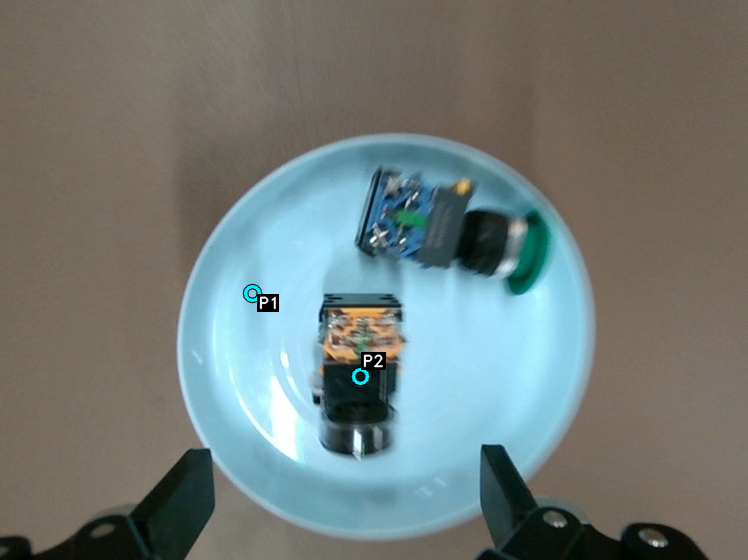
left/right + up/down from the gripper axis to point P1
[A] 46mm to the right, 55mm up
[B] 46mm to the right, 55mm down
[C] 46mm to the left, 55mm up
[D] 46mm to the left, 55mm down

C

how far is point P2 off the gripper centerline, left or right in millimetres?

3mm to the right.

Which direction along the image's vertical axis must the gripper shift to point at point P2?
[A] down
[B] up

B

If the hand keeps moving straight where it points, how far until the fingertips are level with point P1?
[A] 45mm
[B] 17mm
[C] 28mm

A

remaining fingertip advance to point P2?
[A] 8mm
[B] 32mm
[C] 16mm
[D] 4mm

B

